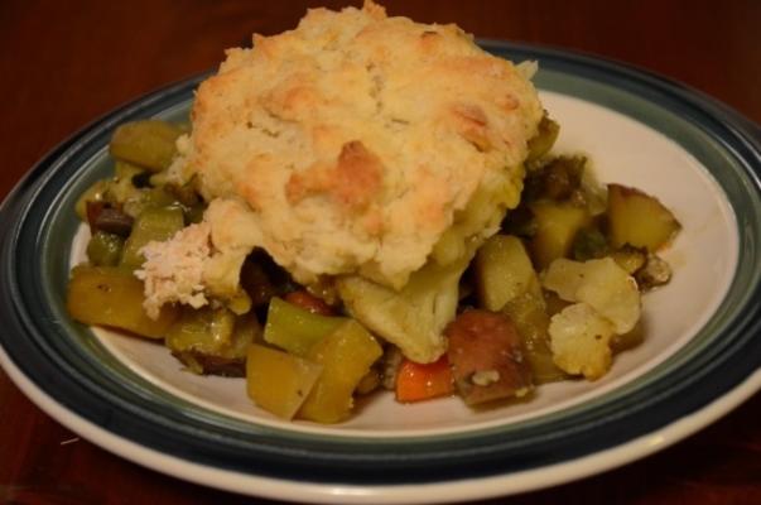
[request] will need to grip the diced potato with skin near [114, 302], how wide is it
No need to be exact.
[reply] approximately 0.02 m
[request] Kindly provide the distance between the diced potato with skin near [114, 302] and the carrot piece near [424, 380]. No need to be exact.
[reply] approximately 0.10 m
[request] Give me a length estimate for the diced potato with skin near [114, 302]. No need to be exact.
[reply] approximately 0.03 m
